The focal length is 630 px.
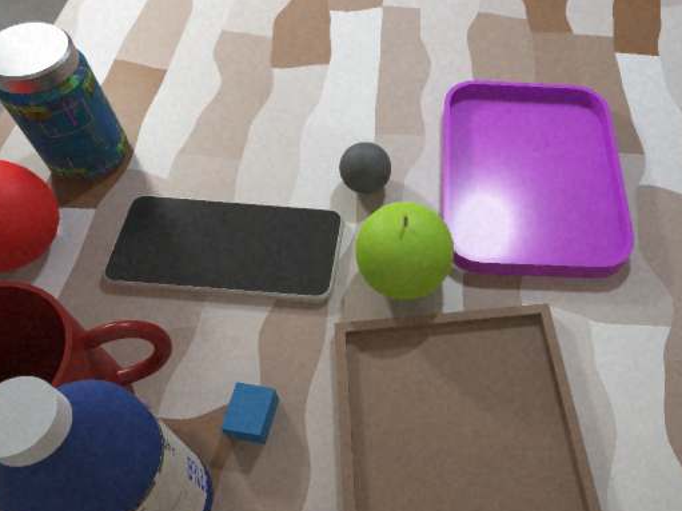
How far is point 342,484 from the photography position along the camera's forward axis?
37.0 centimetres

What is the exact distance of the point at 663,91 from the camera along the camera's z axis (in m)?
0.54

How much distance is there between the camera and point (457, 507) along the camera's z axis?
36.4cm

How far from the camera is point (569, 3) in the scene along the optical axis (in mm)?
608

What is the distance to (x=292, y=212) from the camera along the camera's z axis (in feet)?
1.58

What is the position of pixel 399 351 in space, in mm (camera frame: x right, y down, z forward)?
(40, 64, 419)

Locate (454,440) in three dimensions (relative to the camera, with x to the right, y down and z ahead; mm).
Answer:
(70, 115, 385)

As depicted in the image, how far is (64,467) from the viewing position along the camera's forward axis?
262 millimetres

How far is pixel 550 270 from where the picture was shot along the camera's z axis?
436 millimetres

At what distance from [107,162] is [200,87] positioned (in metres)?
0.11

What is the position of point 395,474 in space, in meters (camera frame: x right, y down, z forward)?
(0.033, 0.131, 0.378)

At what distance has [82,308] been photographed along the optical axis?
0.46 m

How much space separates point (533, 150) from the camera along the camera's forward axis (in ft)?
1.66

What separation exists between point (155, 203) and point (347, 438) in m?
0.23
